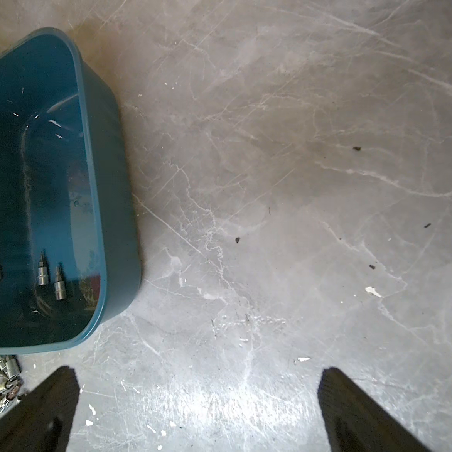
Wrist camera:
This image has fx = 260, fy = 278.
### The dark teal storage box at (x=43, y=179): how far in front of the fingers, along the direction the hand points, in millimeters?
Roughly 229 millimeters.

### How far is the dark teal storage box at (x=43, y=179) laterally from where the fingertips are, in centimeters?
Left: 17.4 centimeters.

